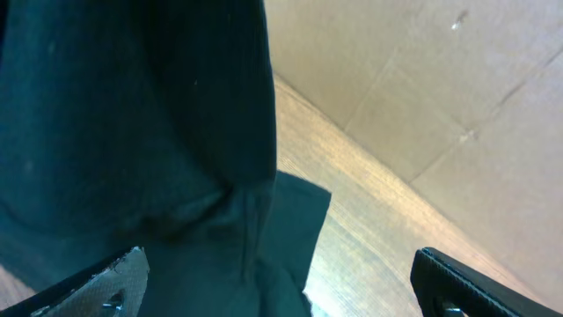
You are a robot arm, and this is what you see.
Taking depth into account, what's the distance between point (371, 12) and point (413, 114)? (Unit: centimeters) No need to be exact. 15 cm
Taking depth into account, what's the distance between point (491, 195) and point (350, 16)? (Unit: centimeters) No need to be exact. 32 cm
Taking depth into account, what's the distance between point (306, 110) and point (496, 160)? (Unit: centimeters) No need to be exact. 30 cm
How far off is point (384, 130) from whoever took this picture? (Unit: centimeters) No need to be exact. 47 cm
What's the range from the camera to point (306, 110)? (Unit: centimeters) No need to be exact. 53 cm
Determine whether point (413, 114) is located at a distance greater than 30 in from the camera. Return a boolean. False
